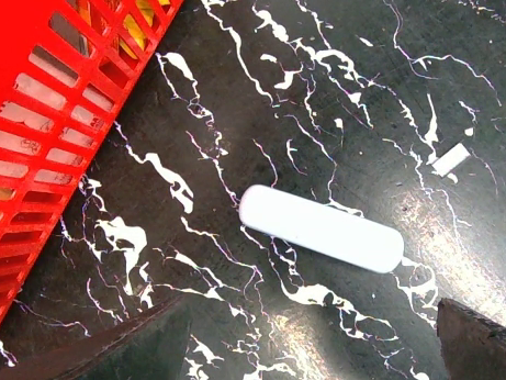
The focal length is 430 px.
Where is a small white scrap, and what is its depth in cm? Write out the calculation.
Position in the image: (442, 166)
Endpoints: (435, 172), (465, 148)
Apparent size = sqrt((465 - 435)^2 + (172 - 148)^2) = 38 px
Actual size: about 2.7 cm
Distance = focal length * actual size / apparent size = 430 * 2.7 / 38 = 30.6 cm
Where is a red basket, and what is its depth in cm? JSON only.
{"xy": [59, 55], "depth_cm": 21.2}
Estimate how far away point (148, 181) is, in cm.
30.8
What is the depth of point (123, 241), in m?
0.310
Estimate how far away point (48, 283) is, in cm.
31.3
